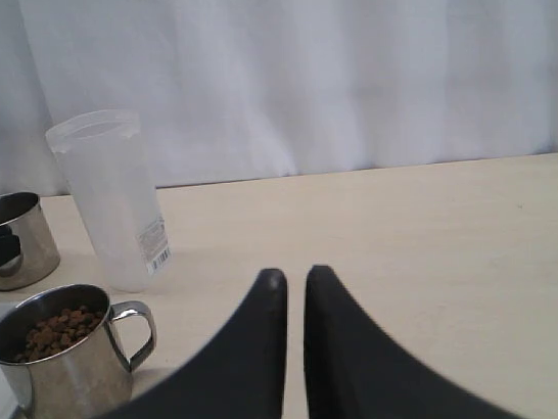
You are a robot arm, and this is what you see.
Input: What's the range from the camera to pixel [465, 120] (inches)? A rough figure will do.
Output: The distance between the lens and pixel [465, 120] is 27 inches.
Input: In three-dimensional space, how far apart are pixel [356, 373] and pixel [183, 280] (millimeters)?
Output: The distance of pixel [356, 373] from pixel [183, 280] is about 492 millimeters.
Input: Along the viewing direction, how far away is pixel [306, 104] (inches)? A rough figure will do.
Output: Pixel [306, 104] sits 27 inches from the camera.
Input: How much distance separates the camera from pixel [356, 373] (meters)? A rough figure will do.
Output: Pixel [356, 373] appears at a camera distance of 0.07 meters.
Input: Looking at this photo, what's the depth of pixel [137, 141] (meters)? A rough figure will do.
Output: The range from the camera to pixel [137, 141] is 0.48 meters.
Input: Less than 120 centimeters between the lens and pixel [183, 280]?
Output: yes
